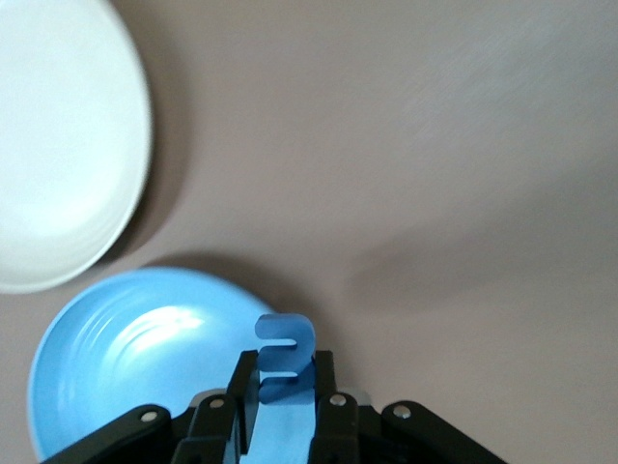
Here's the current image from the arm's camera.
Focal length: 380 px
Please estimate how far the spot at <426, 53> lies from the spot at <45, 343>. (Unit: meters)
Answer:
0.287 m
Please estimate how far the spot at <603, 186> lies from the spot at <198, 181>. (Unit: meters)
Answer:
0.227 m
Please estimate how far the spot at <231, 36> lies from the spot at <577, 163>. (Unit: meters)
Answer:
0.204 m
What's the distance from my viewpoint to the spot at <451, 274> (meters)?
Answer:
0.214 m
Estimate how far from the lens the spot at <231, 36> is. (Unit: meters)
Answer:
0.215 m
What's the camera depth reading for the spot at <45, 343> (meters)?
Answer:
0.236 m
